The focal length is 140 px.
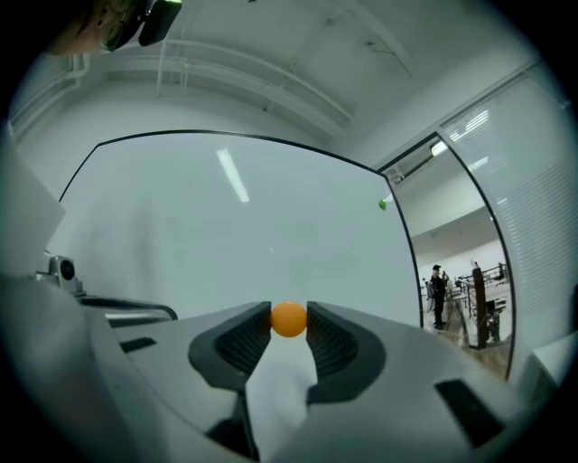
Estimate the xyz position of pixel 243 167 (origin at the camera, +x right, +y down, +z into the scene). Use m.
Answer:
(-0.102, -0.143, 0.280)

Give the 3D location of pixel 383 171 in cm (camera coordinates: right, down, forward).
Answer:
(90.6, -58.3, 109.8)

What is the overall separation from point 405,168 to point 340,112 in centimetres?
178.6

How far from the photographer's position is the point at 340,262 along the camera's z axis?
0.252m

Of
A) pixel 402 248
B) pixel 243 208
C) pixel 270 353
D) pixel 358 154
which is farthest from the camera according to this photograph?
pixel 358 154

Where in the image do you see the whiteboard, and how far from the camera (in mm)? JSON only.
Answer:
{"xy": [227, 236], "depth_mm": 215}

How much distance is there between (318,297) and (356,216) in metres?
0.212

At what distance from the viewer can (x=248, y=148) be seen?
30.9 centimetres

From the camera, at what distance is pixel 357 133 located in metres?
1.390

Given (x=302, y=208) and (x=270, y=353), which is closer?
(x=270, y=353)

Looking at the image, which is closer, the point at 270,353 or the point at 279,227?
the point at 270,353

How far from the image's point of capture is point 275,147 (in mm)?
334

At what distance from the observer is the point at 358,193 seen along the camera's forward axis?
0.351 metres

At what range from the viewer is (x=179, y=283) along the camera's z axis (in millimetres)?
167

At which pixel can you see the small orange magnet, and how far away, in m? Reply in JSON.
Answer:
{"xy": [289, 321], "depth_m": 0.093}

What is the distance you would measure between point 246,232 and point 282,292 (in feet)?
0.378

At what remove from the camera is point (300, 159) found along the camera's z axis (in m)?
0.339

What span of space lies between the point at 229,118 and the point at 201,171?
1477 millimetres

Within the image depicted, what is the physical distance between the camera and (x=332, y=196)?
315mm
